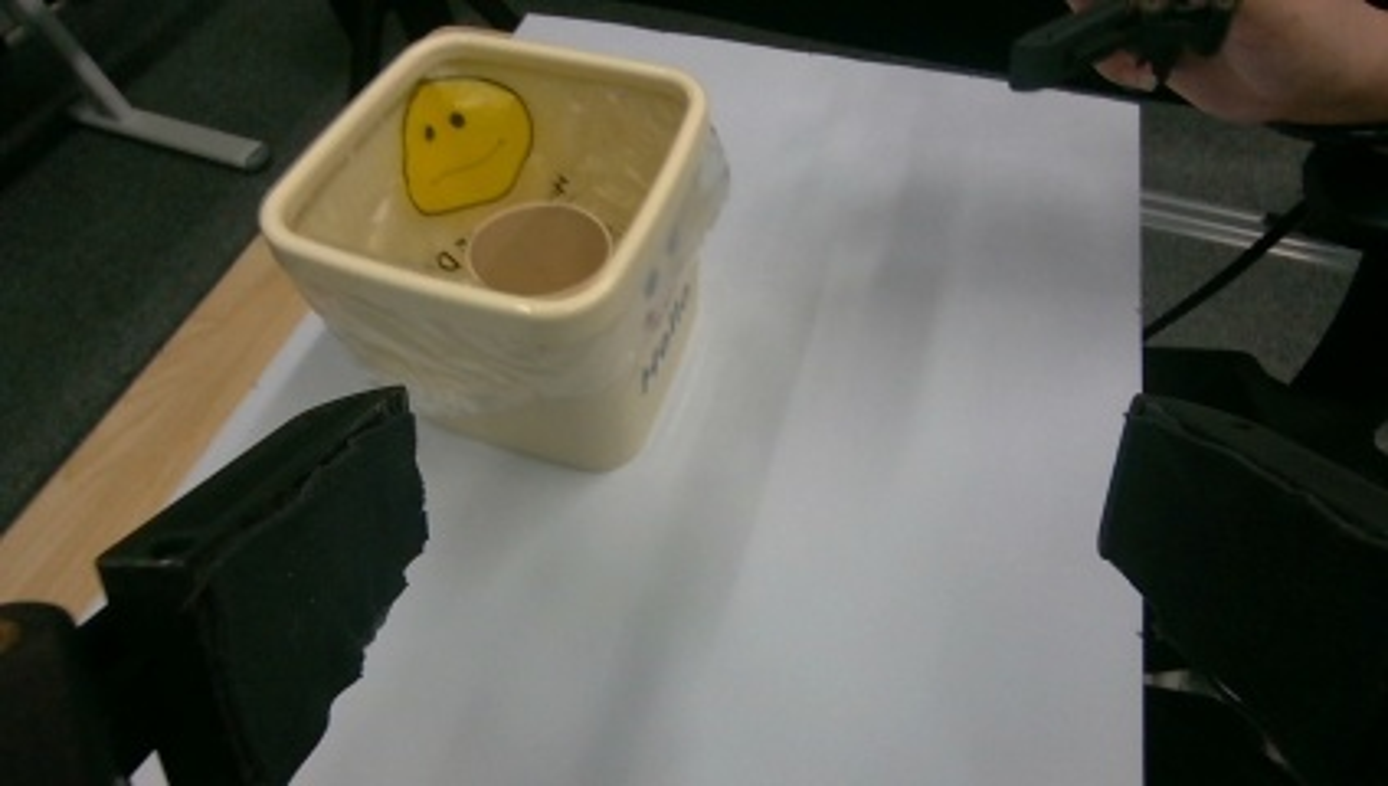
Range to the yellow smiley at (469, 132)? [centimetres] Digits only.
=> 37.4
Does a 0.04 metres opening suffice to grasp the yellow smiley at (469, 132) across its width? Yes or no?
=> No.
